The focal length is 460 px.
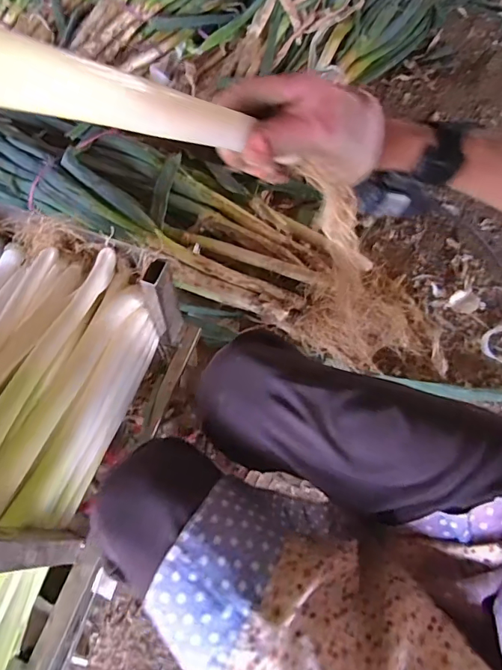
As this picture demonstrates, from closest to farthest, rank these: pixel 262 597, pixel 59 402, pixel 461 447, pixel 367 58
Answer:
pixel 262 597, pixel 461 447, pixel 59 402, pixel 367 58

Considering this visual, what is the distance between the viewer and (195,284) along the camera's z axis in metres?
0.83

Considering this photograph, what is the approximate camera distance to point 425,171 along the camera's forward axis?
35.5 cm

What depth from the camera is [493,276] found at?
95.6 centimetres

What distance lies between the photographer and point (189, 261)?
82.4 cm

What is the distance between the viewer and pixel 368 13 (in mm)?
1026

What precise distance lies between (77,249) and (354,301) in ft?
1.61

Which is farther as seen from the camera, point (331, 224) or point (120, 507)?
point (331, 224)

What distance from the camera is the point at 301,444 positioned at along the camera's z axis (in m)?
0.36

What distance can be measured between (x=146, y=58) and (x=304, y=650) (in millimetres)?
1198

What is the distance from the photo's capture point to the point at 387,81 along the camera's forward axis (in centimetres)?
117.2

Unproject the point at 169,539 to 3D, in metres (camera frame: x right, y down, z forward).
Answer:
(-0.056, 0.128, 0.322)

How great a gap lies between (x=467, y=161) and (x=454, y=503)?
0.25 meters

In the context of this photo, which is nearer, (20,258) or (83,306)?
(83,306)

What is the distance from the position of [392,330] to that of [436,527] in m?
0.51

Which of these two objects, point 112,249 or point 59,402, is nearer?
point 59,402

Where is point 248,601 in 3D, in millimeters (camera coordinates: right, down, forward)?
(-4, 158, 317)

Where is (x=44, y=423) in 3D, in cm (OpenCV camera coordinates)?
(-20.8, 8.3, 45.9)

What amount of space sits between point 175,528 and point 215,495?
36mm

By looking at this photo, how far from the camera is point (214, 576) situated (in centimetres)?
31.7

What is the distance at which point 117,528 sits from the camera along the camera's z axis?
0.33 m

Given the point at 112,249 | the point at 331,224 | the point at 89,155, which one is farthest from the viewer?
the point at 89,155

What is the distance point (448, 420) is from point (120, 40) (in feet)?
3.86
